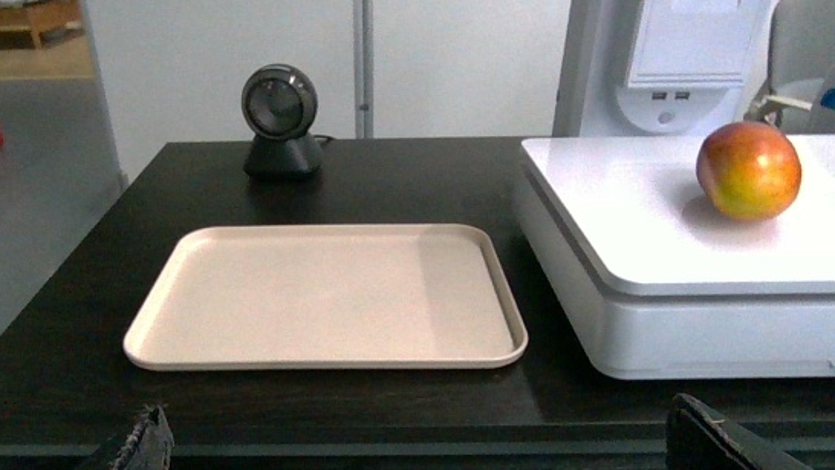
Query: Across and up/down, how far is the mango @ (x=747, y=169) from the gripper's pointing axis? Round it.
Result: Go 26 cm to the right and 7 cm down.
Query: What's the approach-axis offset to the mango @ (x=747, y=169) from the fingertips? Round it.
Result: 32 cm from the fingertips.
